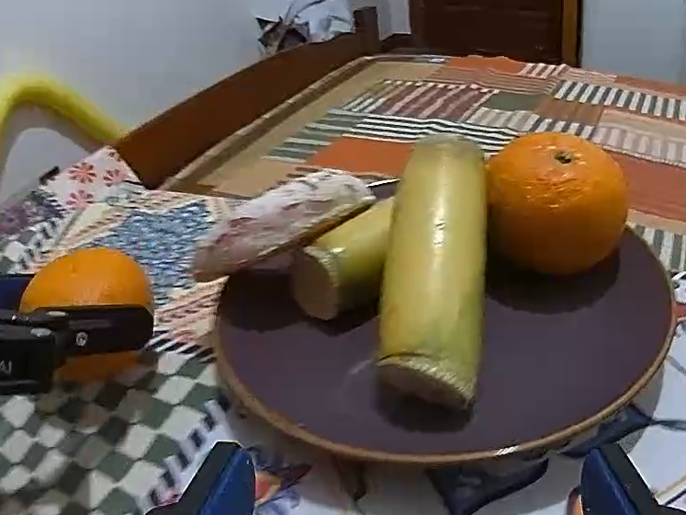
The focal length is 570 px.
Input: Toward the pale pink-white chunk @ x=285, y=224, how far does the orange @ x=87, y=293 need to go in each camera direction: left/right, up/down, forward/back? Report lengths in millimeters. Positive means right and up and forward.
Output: [+78, +28, +22]
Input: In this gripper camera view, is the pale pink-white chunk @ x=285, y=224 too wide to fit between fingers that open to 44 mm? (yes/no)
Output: No
